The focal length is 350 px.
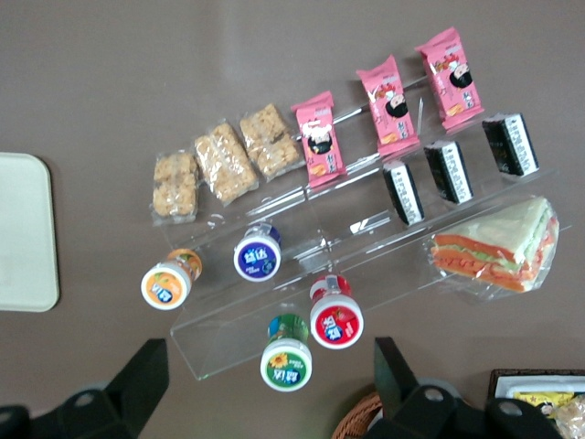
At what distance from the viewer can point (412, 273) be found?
589 millimetres

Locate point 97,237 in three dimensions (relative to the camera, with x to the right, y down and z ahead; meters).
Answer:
(-0.334, 0.029, 0.586)

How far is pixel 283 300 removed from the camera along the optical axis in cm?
60.3

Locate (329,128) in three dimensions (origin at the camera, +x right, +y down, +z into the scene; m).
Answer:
(0.045, -0.126, 0.485)

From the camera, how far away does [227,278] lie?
596 millimetres

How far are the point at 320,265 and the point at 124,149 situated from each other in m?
0.366

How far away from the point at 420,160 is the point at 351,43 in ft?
0.671

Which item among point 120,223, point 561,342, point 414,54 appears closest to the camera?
point 414,54

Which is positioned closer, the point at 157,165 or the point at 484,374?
the point at 157,165

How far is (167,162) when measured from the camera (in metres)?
0.538

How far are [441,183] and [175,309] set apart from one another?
18.63 inches

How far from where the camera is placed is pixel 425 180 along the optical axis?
53.5 centimetres

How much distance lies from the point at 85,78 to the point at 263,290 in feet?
1.429

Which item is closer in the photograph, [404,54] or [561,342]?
[404,54]

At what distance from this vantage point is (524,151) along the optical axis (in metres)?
0.416

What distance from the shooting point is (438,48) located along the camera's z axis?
46.7cm

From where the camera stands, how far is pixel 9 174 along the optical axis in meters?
0.562

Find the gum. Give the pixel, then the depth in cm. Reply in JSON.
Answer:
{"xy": [287, 353], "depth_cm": 37.0}
